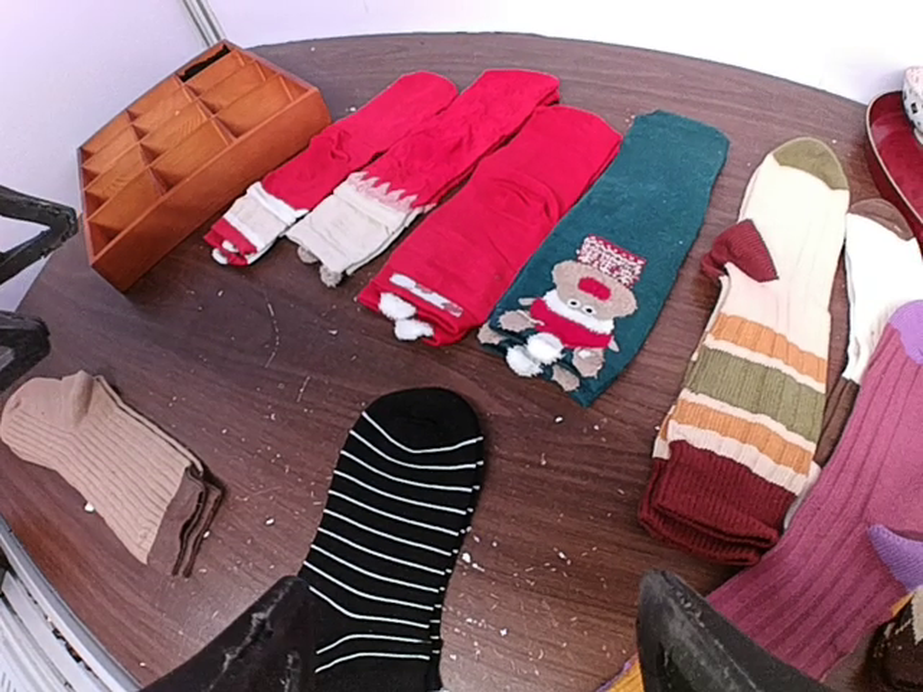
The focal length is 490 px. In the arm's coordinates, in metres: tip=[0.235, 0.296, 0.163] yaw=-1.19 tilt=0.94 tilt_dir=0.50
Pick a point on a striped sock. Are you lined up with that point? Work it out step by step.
Striped sock: at (405, 483)
Going straight down, the gripper lands at: (527, 600)
Gap right in the image ≈ -0.063 m
Gap up in the image ≈ 0.065 m
Image right, in the arm's axes = (cos(yaw), sin(yaw)) = (cos(-1.19), sin(-1.19)) = (0.372, -0.928)
Image up, in the arm's axes = (-sin(yaw), cos(yaw)) = (0.928, 0.372)
Move = gap right * image right + gap up * image up = -0.063 * (0.372, -0.928) + 0.065 * (0.928, 0.372) = (0.037, 0.083) m
Goal = tip + move = (0.235, 0.296) + (0.037, 0.083) = (0.272, 0.379) m
Length of the move = sqrt(0.037^2 + 0.083^2) = 0.091 m
Lined up (within 0.02 m)? 0.091 >= 0.02, so no
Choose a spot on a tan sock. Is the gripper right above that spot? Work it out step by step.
Tan sock: at (68, 426)
Going straight down, the gripper lands at: (527, 600)
Gap right in the image ≈ -0.368 m
Gap up in the image ≈ 0.102 m
Image right, in the arm's axes = (cos(yaw), sin(yaw)) = (cos(-1.19), sin(-1.19)) = (0.372, -0.928)
Image up, in the arm's axes = (-sin(yaw), cos(yaw)) = (0.928, 0.372)
Move = gap right * image right + gap up * image up = -0.368 * (0.372, -0.928) + 0.102 * (0.928, 0.372) = (-0.042, 0.379) m
Goal = tip + move = (0.235, 0.296) + (-0.042, 0.379) = (0.193, 0.675) m
Length of the move = sqrt((-0.042)^2 + 0.379^2) = 0.381 m
Lined up (within 0.02 m)? 0.381 >= 0.02, so no
